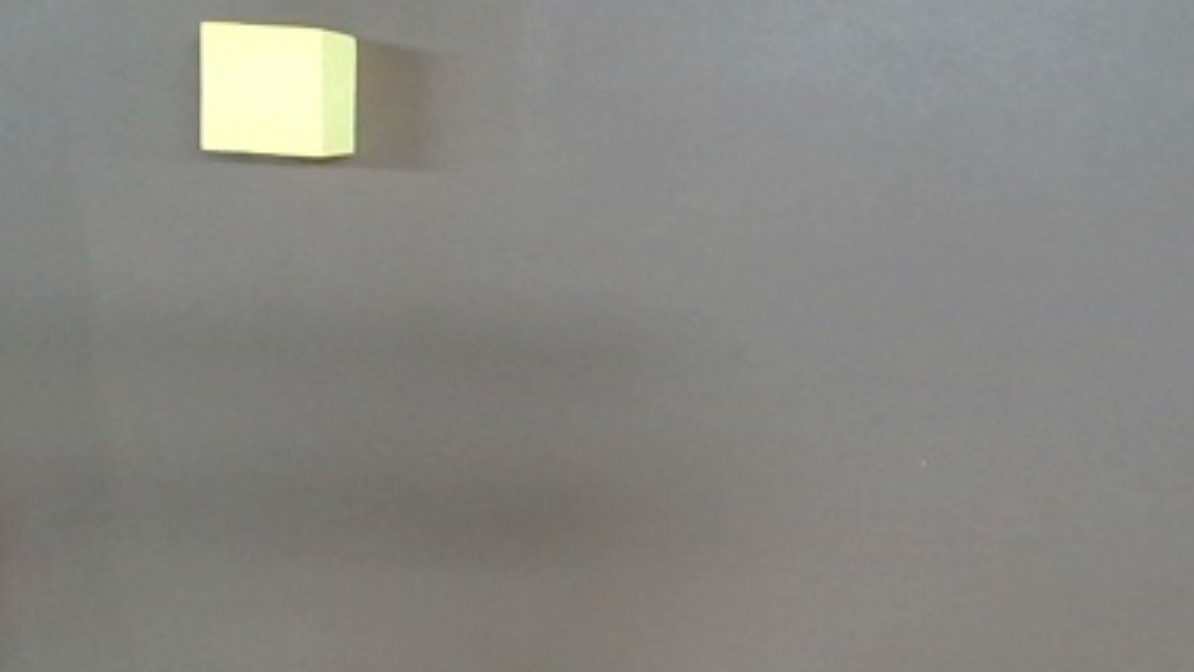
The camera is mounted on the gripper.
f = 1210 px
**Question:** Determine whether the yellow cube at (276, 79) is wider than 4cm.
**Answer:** Yes.

